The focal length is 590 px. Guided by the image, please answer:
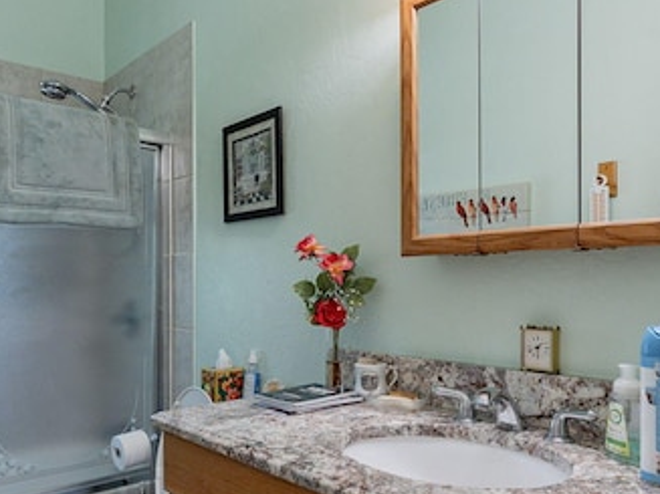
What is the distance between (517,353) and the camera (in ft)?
3.97

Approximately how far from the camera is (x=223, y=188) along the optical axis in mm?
2090

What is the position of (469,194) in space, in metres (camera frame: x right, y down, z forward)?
(0.30, -0.11, 1.28)

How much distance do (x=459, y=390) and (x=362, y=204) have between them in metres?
0.55

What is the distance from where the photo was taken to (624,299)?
1.06 meters

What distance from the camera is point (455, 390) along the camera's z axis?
1.26 metres

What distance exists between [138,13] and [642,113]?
7.42ft

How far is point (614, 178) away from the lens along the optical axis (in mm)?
1060

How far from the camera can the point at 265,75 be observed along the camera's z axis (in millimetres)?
1912

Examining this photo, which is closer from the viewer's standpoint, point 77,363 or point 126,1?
point 77,363

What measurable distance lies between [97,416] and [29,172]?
37.3 inches

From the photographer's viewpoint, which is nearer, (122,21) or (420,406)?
(420,406)

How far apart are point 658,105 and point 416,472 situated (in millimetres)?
791

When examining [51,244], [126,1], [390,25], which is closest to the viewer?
[390,25]

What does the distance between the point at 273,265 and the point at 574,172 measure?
3.28 feet

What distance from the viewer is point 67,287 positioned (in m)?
2.17

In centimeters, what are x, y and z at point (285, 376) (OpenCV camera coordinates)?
(-14, 40, 179)

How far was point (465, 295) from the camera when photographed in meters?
1.31

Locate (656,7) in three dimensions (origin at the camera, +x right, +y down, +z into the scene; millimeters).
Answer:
(550, -403, 1019)

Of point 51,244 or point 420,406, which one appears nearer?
point 420,406

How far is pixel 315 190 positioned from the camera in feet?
5.64

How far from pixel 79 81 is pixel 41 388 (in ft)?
4.96

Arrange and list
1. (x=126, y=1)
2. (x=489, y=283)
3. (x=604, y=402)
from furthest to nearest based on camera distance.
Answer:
(x=126, y=1) → (x=489, y=283) → (x=604, y=402)
